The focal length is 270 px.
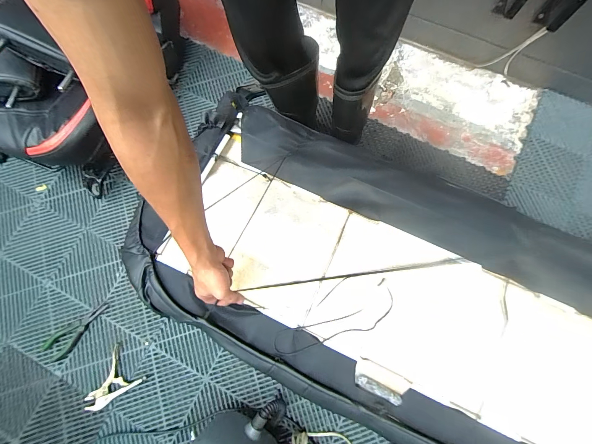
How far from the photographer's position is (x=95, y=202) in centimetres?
88.8

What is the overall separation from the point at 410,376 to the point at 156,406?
2.248ft

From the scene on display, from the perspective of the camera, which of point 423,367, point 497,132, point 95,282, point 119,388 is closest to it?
point 423,367

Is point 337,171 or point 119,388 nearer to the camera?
point 337,171

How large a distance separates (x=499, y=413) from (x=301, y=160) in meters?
0.670

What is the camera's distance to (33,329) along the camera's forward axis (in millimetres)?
805

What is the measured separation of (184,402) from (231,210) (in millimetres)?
568

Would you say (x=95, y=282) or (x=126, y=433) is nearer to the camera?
(x=126, y=433)

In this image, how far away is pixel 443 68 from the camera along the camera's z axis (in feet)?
3.319

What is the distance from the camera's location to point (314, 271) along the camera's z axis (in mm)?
624

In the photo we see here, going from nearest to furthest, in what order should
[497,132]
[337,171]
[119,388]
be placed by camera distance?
[337,171], [119,388], [497,132]

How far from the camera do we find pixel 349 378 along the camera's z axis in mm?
551

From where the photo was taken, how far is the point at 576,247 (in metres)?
0.639

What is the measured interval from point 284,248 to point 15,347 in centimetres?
84.3

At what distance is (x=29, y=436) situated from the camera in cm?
74.9

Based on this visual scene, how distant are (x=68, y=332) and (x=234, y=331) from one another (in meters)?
0.598

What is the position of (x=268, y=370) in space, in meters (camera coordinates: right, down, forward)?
(-0.054, 0.300, 0.549)

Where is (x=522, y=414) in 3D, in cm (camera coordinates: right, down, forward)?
(43.9, 37.3, 52.8)

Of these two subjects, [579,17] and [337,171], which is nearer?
[337,171]

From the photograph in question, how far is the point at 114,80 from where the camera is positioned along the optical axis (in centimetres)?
23.9

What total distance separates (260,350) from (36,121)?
79.2 cm

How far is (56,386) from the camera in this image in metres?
0.775

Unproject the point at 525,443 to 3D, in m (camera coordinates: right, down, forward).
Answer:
(0.437, 0.422, 0.519)
